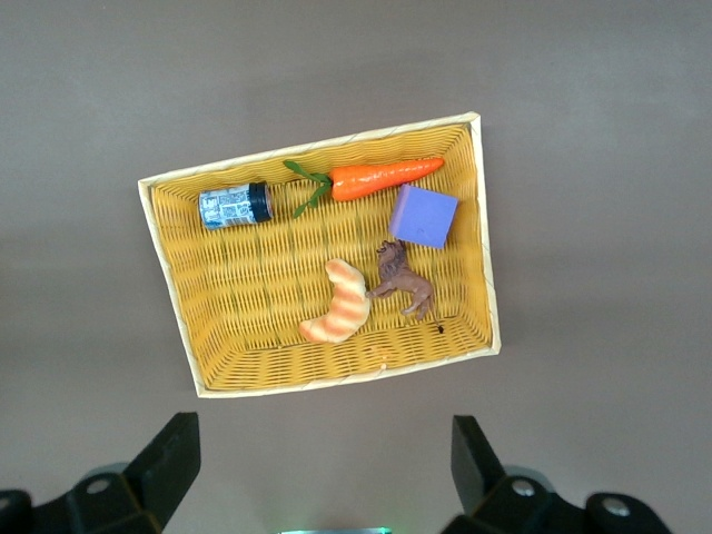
**Question:** Is a carrot in the frame?
**Answer:** yes

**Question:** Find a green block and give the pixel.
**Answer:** not in view

**Question:** What's the range from the camera to the yellow basket seen at x=323, y=256 in centimetres?
**Answer:** approx. 56.6 centimetres

